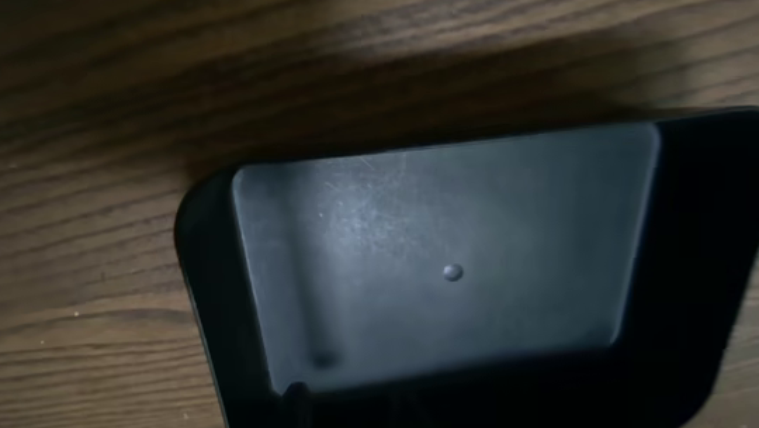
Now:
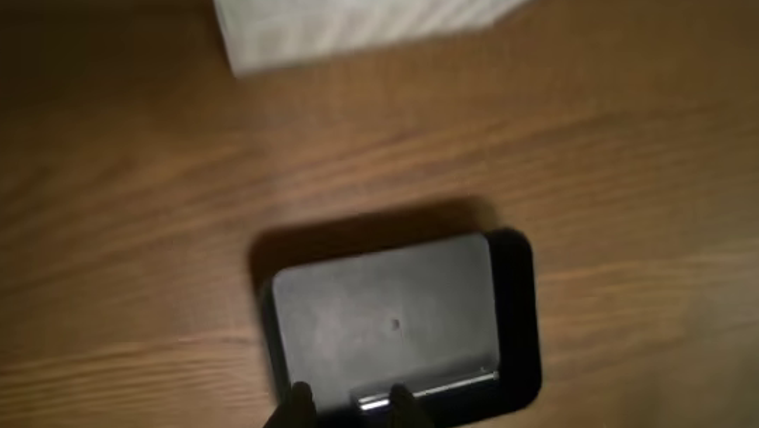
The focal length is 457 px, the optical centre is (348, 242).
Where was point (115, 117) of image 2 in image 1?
out of view
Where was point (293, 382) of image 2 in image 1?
[266, 374]
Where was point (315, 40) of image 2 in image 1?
out of view
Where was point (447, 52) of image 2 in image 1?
out of view
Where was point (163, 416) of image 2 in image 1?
[58, 419]
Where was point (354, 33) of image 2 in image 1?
out of view
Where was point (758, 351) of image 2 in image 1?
out of view
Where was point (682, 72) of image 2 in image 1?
out of view
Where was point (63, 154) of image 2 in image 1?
out of view
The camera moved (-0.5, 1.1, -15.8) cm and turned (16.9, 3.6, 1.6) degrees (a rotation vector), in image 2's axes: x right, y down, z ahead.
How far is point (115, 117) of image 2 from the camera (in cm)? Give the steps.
Same point in image 1: out of view, so can't triangulate
Depth ~ 28.6 cm
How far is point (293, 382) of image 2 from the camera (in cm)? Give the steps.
Same point in image 1: (266, 374)
Lens distortion: small
Corrected for the turn = (266, 374) rotated by (-16.9, -3.6, -1.6) degrees = (228, 546)
Parallax in y = 546 - 382 = 164 px
Pixels from centre = 546 - 242 = 304 px
Depth = (focal length * move down - pixels from centre * move ahead) / parallax = (457 * 1.1 - 304 * (-15.8)) / 164 = (502.7 - (-4803.2)) / 164 = 5305.9 / 164 = 32.4 cm
